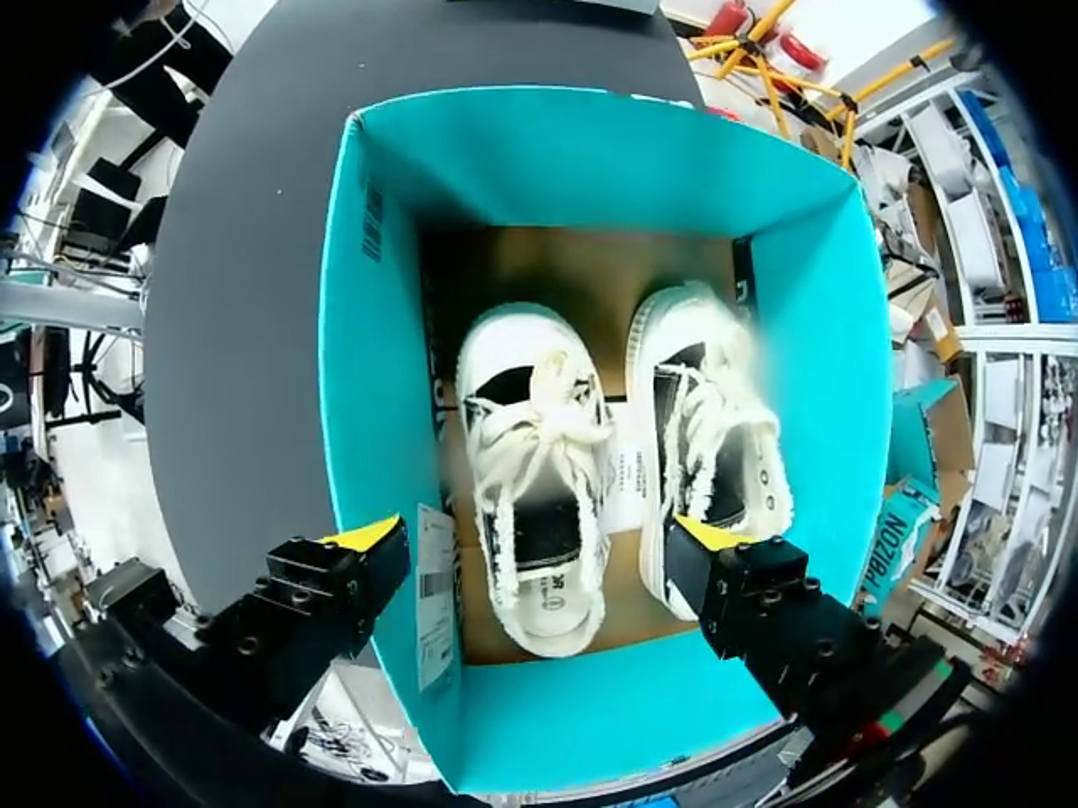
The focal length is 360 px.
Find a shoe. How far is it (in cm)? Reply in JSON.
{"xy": [533, 408], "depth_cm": 19.1}
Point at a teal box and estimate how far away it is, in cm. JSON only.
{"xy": [499, 155], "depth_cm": 14.9}
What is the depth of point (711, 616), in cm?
7.4
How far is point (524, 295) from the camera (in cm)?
25.4
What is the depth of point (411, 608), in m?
0.149
